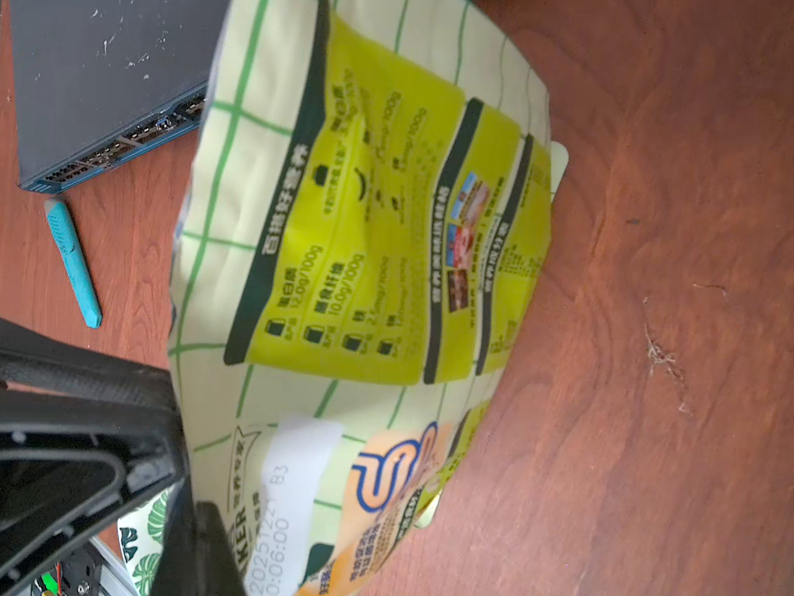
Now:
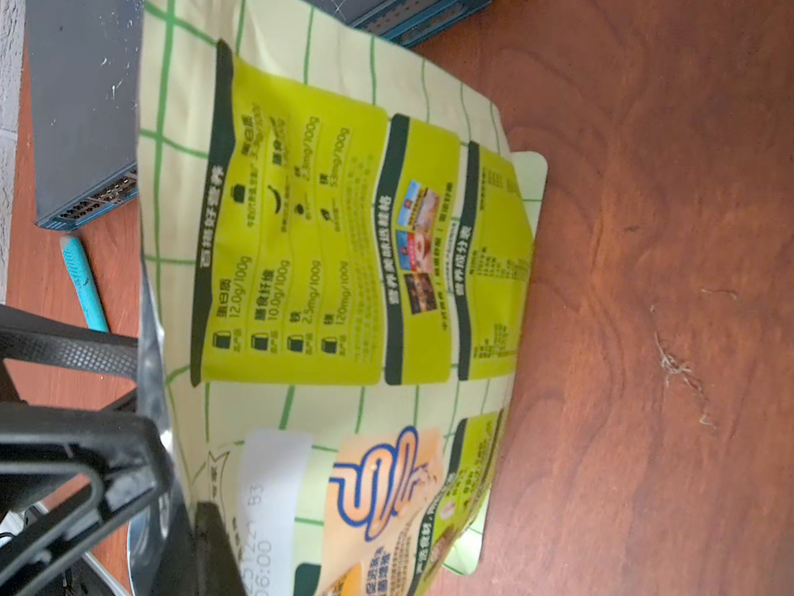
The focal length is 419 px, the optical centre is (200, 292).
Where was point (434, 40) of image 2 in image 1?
hidden
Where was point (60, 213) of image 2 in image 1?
[45, 176]
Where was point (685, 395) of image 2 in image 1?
[666, 383]
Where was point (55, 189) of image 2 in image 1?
[40, 150]
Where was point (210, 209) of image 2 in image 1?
moved
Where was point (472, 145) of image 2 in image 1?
moved
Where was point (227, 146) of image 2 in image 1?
moved
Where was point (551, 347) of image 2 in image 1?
[544, 334]
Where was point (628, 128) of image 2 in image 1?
[639, 120]
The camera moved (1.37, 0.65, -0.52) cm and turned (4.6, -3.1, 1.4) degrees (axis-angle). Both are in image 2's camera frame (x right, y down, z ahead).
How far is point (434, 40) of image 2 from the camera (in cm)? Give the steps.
Match in image 1: hidden, so can't triangulate
Depth ≈ 24.3 cm
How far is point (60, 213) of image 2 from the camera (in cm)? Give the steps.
Match in image 1: (45, 176)
Lens distortion: small
Without the rotation = (45, 176) rotated by (-4.6, 3.1, -1.4) degrees = (71, 217)
Parallax in x = 71 - 60 = 11 px
Pixels from centre = 71 - 200 = -129 px
Depth = (focal length * move right - pixels from centre * move ahead) / parallax = (419 * 1.37 - (-129) * (-0.52)) / 11 = (574.03 - 67.08) / 11 = 506.95 / 11 = 46.1 cm
